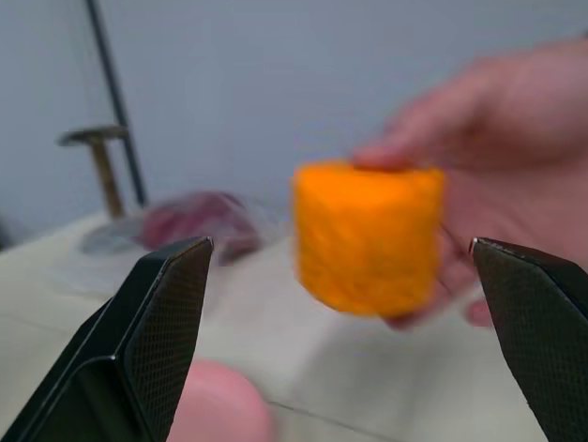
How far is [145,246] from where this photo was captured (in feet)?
1.85

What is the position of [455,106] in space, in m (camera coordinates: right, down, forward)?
(0.059, -0.042, 0.134)

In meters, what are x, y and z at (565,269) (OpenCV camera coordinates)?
(0.055, 0.010, 0.074)

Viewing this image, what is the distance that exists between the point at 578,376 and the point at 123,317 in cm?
7.9

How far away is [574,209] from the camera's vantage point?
16.0 cm

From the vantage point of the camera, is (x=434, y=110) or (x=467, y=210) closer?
(x=434, y=110)

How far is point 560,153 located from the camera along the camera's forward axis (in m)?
0.15

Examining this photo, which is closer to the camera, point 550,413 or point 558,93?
point 550,413

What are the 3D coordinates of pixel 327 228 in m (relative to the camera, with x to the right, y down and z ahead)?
(0.011, 0.002, 0.123)

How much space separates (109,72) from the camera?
89.0cm

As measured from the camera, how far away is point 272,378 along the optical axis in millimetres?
359

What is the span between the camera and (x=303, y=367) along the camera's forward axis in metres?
0.37

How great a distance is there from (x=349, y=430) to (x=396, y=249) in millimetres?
246

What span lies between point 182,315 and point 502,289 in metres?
0.07

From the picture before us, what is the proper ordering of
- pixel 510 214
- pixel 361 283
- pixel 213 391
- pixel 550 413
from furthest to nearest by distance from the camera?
pixel 213 391, pixel 510 214, pixel 361 283, pixel 550 413

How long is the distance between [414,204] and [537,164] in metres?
0.08

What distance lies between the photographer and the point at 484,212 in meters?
0.18

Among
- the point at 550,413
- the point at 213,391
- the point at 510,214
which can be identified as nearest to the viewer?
the point at 550,413

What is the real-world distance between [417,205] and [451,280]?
0.08 m

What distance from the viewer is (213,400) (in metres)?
0.33

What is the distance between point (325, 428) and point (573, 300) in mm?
288

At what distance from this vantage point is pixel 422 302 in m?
0.14

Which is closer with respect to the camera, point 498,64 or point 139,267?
point 139,267
